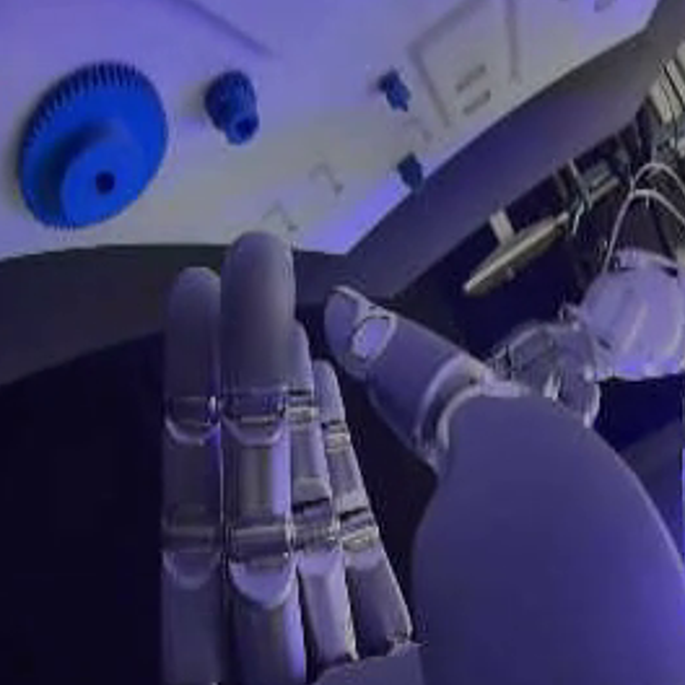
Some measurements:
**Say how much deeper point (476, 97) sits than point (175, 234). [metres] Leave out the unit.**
0.042

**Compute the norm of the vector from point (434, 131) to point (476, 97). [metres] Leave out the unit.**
0.042

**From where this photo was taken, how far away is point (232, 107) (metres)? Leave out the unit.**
0.141

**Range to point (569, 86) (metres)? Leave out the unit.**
0.305

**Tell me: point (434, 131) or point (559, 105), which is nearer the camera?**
point (434, 131)

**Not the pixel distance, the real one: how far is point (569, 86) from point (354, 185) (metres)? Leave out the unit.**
0.257

